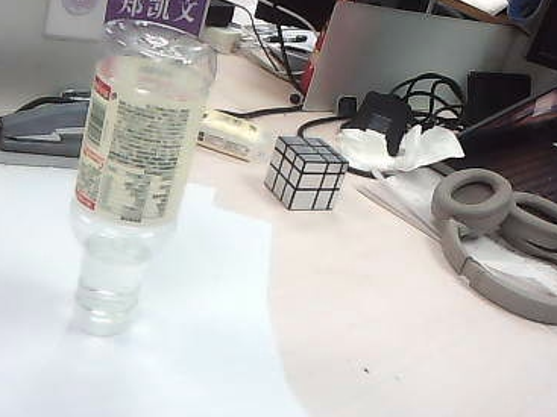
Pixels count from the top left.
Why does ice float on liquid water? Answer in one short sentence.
Ice floats because it is less dense than liquid water.
The white paper sheets located at (x=6, y=355) — depth?
42.6 cm
Report the point-to-point distance between the plastic bottle located at (x=131, y=176) and the white paper sheets located at (x=6, y=355).
13.6 cm
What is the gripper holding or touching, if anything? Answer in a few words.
Nothing visible; no gripper in view.
What's the camera's distance to the point at (x=512, y=47)?
124.2 cm
Which one is closer up, the point at (x=29, y=294) or the plastic bottle located at (x=131, y=176)?
The plastic bottle located at (x=131, y=176)
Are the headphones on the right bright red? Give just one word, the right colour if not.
Grey
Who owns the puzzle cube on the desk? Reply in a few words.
Can't tell from the photo.
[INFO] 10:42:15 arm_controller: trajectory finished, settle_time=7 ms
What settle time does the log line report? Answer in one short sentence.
The log reports a settle time of 7 ms.
